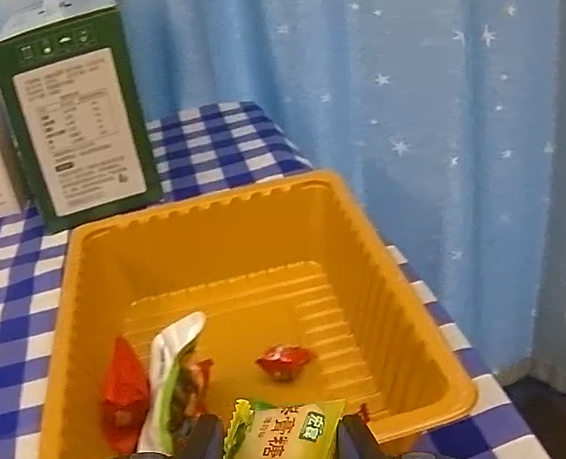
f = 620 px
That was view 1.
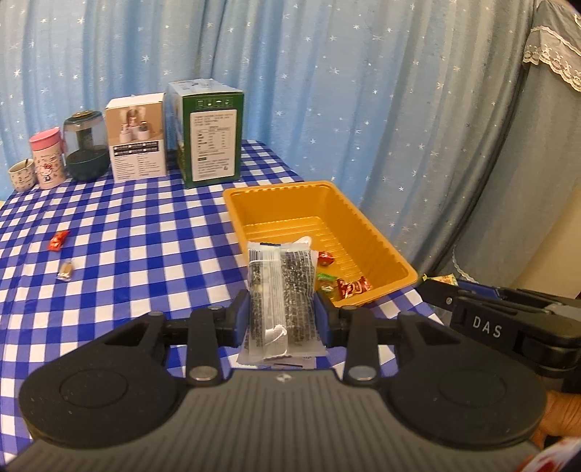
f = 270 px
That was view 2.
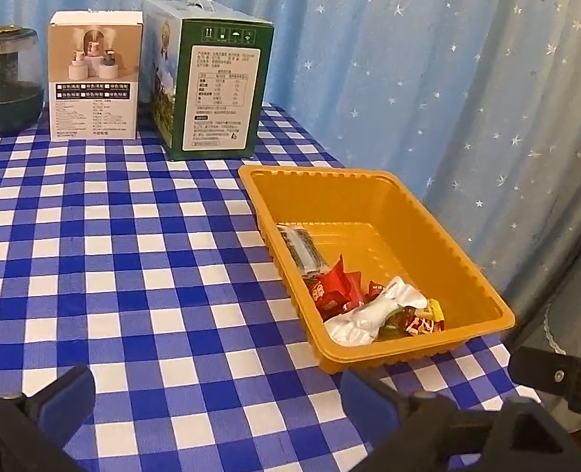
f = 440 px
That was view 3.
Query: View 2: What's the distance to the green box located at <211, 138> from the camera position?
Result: 20.0 inches.
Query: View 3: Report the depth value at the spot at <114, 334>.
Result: The spot at <114, 334> sits about 13.2 inches away.
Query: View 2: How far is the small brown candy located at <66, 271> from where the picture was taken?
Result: I'd say 12.5 inches.
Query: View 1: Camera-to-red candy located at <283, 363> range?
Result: I'd estimate 15.1 inches.
